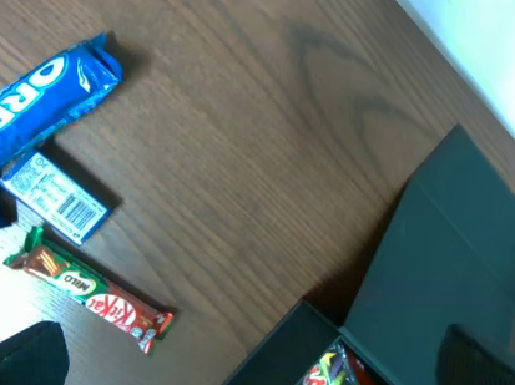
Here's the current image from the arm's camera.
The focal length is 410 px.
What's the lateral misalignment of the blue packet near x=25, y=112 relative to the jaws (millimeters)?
left 158 millimeters
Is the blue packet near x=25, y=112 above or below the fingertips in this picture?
above
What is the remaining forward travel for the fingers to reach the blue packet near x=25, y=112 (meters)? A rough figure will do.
0.21 meters
